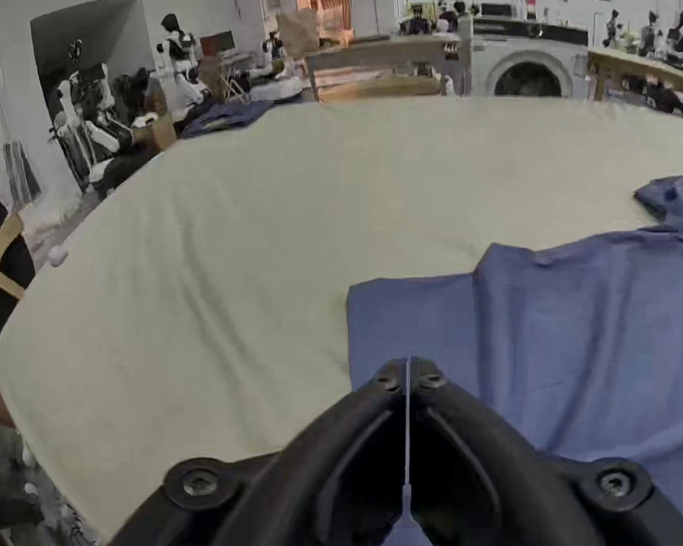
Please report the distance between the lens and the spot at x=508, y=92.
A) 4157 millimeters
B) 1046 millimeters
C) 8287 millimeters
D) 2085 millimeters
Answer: B)
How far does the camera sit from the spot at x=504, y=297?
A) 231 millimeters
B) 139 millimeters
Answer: A)
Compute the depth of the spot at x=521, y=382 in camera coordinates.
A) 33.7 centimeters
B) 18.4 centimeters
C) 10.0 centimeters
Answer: B)
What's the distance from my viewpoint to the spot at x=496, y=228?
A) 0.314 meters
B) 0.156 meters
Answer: A)
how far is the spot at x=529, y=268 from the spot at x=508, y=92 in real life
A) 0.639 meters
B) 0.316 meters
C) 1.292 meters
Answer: C)
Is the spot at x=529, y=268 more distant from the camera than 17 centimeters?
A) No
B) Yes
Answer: B)
